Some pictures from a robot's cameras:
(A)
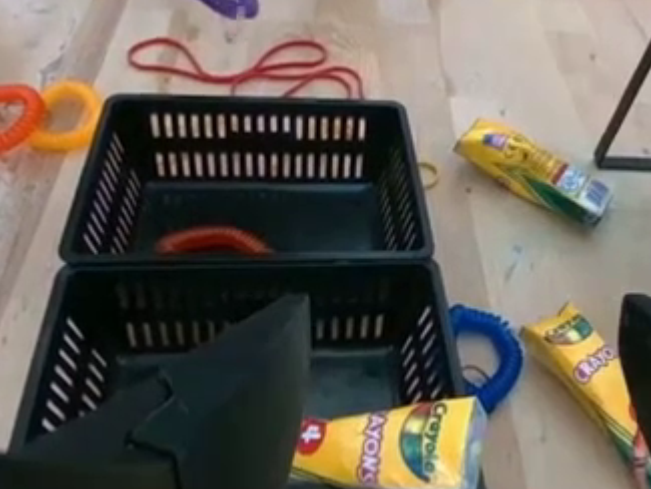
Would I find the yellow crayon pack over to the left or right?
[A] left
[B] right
[B]
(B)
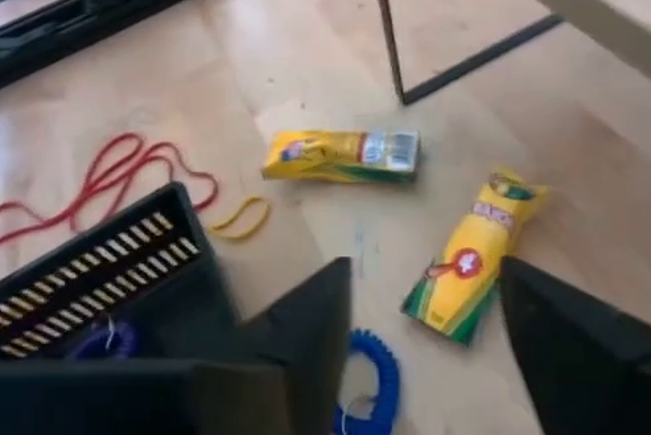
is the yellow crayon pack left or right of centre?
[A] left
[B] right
[B]
